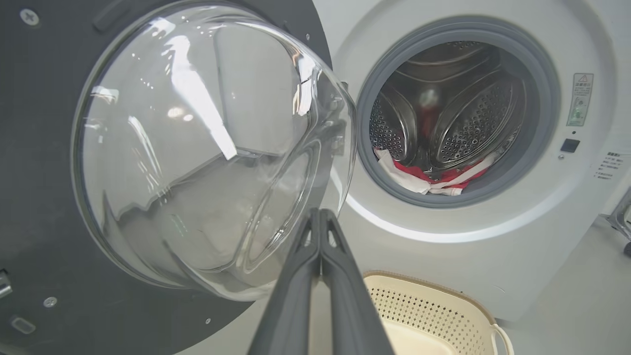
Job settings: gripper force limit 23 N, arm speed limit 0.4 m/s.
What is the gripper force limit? The gripper force limit is 23 N.
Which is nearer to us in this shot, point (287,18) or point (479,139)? Point (287,18).
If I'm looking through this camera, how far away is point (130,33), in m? 0.143 m.
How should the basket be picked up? Grip it firmly by its rim or handle and keep it level so nothing falls out.
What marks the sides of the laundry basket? It has rows of small holes.
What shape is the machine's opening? Round.
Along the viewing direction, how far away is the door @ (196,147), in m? 0.169 m.
